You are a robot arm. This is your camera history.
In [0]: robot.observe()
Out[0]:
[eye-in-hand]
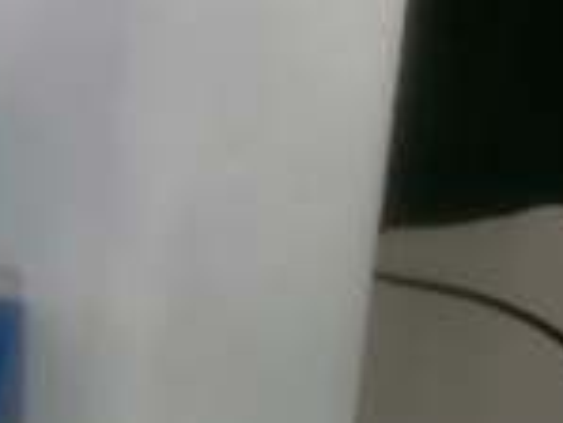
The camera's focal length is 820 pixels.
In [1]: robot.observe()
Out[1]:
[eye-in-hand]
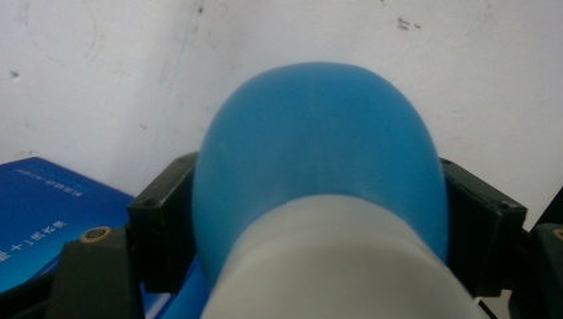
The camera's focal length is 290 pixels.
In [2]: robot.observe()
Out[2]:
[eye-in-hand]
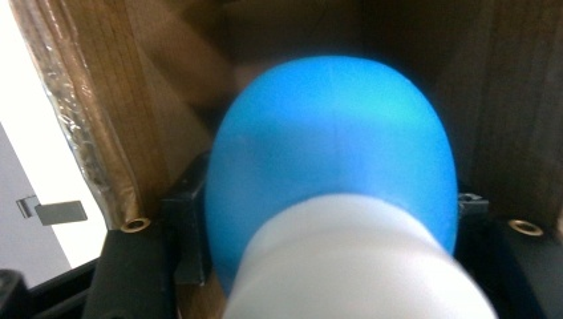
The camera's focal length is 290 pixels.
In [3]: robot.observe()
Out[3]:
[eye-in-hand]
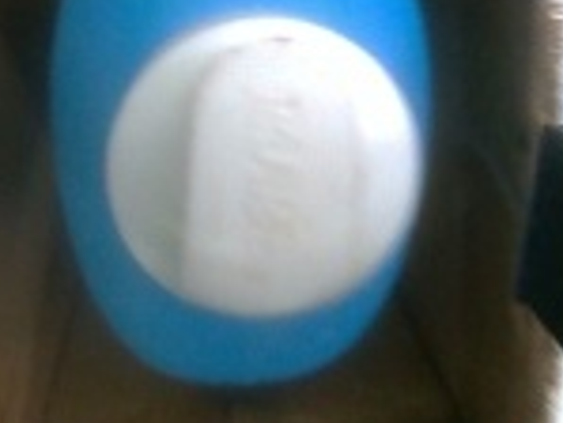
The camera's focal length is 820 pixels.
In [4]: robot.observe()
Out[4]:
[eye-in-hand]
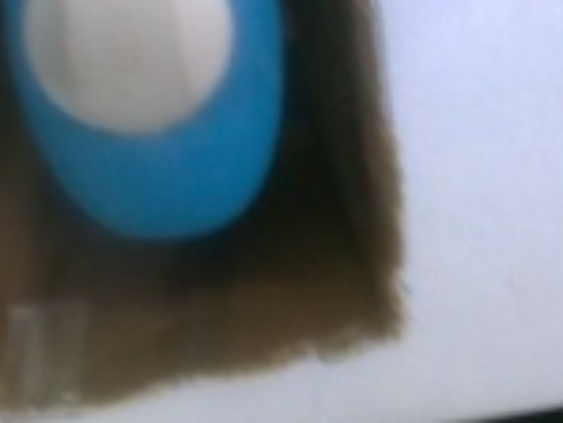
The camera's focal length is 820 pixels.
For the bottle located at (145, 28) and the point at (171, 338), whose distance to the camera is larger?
The point at (171, 338).
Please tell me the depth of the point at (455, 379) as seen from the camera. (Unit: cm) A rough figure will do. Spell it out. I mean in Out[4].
Thirty-seven centimetres.
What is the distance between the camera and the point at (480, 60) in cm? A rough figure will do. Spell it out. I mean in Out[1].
Nineteen centimetres.
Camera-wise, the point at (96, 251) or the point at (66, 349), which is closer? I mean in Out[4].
The point at (66, 349).
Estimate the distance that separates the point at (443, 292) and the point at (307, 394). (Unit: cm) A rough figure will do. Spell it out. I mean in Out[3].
Three centimetres.
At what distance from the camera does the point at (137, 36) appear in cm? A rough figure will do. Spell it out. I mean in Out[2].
Seven centimetres.
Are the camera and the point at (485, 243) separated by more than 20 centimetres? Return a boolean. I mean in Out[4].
True
